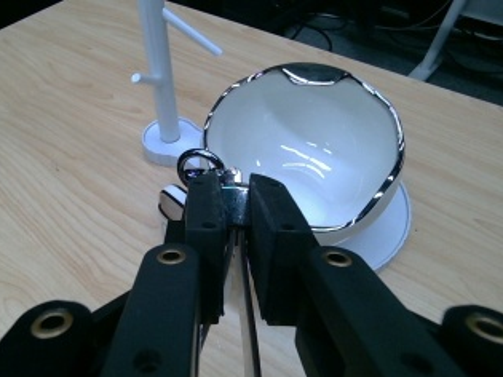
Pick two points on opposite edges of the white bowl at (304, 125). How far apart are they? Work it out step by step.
Real size ≈ 12.6 cm
Edges: (242, 80), (389, 200)
Size in pixels = √((389 - 242)² + (200 - 80)²) = 190 px
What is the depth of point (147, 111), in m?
0.40
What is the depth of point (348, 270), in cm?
6.8
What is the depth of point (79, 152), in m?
0.37
